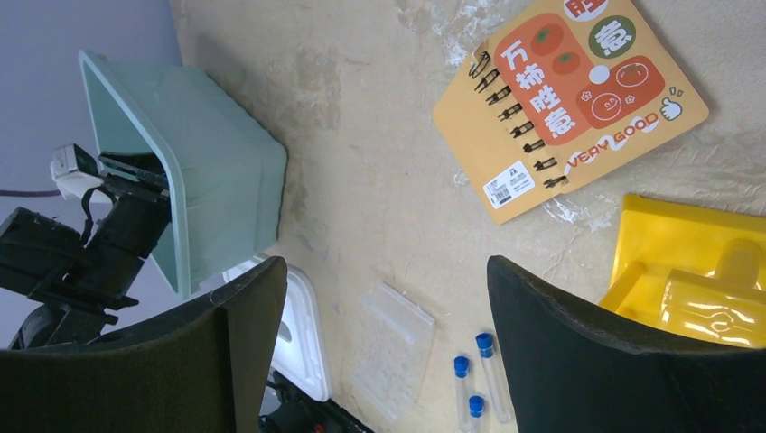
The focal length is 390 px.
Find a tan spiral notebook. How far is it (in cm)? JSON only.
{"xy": [570, 95], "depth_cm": 21.7}
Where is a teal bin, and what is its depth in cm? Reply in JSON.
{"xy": [163, 112], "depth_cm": 42.9}
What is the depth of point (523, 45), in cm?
22.5
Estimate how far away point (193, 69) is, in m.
0.558
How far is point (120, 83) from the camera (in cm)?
44.0
